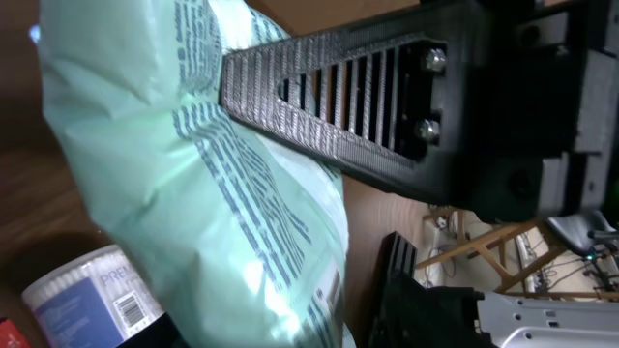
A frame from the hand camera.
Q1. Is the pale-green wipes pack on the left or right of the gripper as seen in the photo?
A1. Left

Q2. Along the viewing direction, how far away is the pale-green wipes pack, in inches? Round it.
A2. ~2 in

